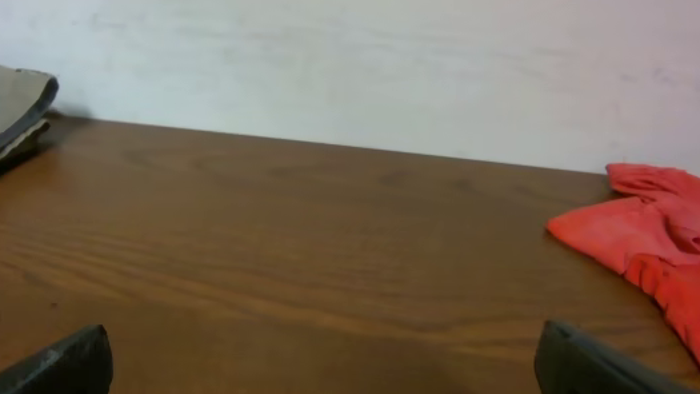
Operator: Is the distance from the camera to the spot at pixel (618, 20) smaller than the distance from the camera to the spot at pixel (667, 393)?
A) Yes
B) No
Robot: B
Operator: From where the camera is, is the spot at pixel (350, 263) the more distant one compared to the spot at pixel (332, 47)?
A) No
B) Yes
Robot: A
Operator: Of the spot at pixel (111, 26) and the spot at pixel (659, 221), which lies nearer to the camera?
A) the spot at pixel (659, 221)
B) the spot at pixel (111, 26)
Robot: A
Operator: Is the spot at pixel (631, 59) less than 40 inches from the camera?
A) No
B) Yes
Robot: B
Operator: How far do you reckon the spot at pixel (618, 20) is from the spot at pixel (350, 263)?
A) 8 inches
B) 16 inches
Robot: B
